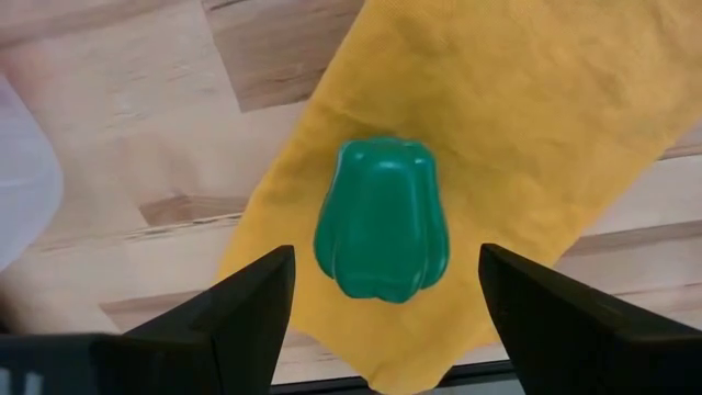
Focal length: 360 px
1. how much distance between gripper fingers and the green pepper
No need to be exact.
9 millimetres from the fingertips.
